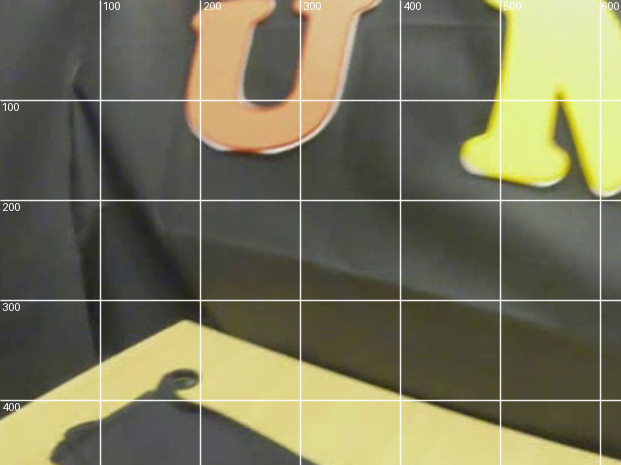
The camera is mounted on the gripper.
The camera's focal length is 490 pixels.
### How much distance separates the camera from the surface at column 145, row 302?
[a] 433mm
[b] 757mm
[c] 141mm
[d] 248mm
b

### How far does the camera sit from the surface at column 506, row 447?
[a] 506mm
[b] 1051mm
a

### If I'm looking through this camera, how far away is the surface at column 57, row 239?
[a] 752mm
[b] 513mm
a

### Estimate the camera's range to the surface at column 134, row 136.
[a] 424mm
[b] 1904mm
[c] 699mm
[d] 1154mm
c

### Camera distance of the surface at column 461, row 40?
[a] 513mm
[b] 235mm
a

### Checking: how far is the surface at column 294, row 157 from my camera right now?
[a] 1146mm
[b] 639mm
b

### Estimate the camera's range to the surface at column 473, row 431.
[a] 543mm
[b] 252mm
a

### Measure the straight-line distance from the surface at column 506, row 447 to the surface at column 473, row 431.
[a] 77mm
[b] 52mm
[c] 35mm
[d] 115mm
b

